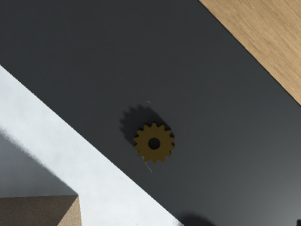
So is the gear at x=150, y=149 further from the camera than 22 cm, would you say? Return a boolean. True
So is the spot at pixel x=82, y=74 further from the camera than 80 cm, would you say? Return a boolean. False
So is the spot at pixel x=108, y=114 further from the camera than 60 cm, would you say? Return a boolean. False
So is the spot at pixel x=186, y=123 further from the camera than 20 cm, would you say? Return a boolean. True
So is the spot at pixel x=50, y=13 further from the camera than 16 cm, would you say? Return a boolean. True
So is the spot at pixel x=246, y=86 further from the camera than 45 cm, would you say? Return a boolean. False
